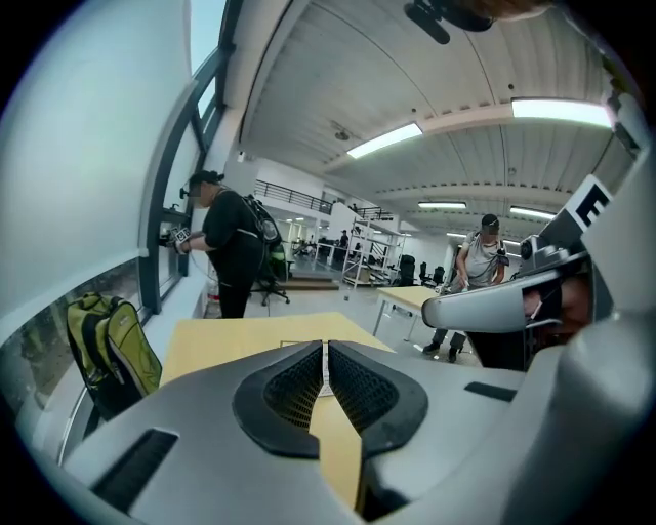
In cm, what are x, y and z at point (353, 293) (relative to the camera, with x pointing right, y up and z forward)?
(62.9, -59.0, 350.7)

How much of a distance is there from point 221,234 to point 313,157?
3.046 meters

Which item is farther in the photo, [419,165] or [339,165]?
[339,165]

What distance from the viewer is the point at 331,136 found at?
2162mm

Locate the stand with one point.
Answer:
(287, 344)

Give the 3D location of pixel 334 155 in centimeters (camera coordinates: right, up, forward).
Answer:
(18.3, 229.0, 274.7)

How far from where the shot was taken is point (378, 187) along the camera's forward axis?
378.8cm

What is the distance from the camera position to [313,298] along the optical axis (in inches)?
107.07

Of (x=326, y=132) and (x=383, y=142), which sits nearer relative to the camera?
(x=383, y=142)

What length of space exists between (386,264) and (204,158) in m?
5.090

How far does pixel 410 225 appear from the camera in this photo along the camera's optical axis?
4982 mm

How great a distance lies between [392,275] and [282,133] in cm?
489.1

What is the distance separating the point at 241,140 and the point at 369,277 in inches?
171.58

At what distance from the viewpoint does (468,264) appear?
133.7 centimetres

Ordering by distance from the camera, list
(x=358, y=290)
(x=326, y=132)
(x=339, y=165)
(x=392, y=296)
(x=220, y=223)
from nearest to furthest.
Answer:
(x=220, y=223)
(x=392, y=296)
(x=326, y=132)
(x=339, y=165)
(x=358, y=290)

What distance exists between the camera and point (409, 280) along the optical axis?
2.934 meters

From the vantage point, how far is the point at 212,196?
35.17 inches

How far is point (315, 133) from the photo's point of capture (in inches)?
84.31
